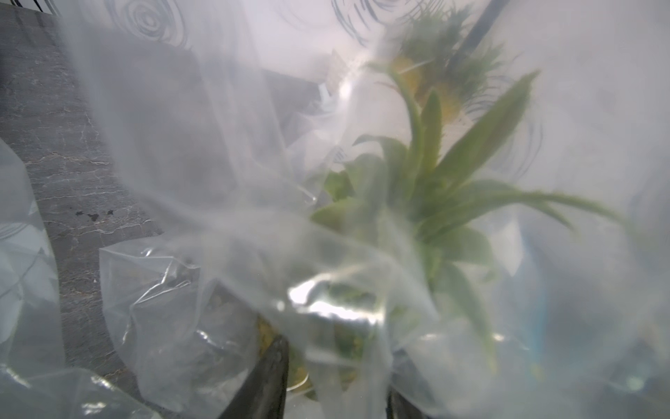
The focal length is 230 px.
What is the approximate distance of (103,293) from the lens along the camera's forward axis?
0.186 meters

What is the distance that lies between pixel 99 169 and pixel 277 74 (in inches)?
17.36

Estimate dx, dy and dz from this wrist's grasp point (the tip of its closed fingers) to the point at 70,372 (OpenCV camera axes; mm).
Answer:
(-175, 50, 60)

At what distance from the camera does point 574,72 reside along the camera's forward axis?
0.600 m

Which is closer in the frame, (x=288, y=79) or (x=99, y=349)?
(x=99, y=349)

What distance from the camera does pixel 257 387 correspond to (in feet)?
0.217

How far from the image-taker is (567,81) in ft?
2.000

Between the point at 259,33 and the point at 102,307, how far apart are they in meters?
0.598

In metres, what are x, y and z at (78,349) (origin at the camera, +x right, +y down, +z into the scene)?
(-0.178, 0.090, 0.163)

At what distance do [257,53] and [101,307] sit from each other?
0.594 meters

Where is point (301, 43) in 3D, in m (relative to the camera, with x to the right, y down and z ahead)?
(-0.071, -0.360, 0.533)

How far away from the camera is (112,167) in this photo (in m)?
0.249

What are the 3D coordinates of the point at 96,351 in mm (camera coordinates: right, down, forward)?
(-168, 93, 166)

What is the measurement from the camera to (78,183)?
0.226 m

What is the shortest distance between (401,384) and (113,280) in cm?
23.7

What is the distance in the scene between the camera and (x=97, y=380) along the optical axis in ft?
0.519

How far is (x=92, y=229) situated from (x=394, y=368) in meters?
0.272

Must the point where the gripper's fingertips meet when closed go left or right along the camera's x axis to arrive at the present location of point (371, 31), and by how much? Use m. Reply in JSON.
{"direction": "right", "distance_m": 0.098}

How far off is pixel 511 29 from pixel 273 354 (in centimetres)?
97.9

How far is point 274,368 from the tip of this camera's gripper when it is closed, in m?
0.028

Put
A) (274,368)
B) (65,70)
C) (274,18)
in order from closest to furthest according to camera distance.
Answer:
1. (274,368)
2. (65,70)
3. (274,18)

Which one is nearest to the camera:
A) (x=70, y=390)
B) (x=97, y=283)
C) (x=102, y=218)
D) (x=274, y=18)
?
(x=70, y=390)

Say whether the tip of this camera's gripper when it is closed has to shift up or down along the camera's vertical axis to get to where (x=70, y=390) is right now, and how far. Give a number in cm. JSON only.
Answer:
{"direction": "down", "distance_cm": 5.7}

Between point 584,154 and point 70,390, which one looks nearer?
point 70,390

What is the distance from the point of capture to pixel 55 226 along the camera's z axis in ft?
0.653

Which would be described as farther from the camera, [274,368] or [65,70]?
[65,70]

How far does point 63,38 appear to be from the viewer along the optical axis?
0.332 m
